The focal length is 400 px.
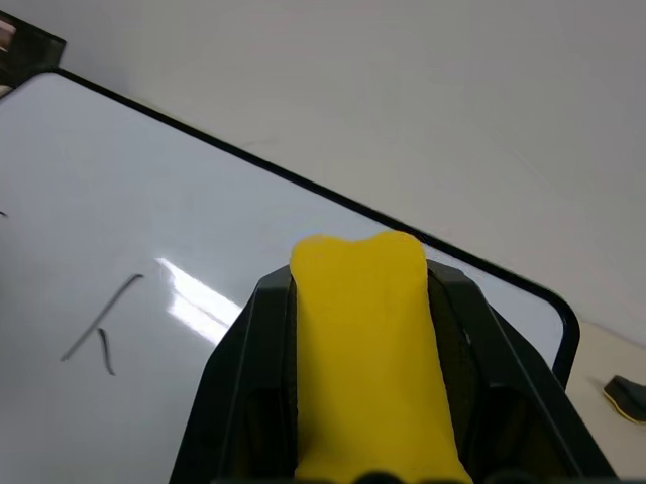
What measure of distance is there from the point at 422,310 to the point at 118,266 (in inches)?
4.72

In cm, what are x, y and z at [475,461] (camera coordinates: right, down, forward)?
(2.7, 3.7, 6.7)

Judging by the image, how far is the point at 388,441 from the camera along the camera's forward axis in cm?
7.4

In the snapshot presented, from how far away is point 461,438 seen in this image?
0.07 m

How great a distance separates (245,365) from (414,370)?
0.04 metres

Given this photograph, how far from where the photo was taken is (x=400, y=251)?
0.10 meters

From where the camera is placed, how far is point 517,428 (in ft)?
0.20

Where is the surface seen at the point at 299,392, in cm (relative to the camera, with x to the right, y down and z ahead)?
(-0.4, 3.0, 7.8)

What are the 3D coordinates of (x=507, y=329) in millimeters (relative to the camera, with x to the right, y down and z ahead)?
(34, 16, 71)

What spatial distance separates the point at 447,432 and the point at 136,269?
124mm

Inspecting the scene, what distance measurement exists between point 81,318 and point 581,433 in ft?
0.50

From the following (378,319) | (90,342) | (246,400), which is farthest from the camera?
(90,342)

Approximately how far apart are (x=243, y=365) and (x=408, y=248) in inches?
1.98

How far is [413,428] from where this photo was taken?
0.07 m

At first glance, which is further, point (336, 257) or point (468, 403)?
point (336, 257)

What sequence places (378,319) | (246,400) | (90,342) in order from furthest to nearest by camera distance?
(90,342) > (378,319) > (246,400)

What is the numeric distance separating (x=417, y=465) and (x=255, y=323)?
0.128ft

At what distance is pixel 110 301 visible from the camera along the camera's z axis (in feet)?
0.48

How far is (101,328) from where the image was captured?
0.14 metres

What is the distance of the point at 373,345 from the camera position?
0.08 m

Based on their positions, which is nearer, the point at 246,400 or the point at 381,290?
the point at 246,400

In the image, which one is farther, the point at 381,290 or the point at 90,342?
the point at 90,342

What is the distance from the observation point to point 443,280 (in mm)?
84
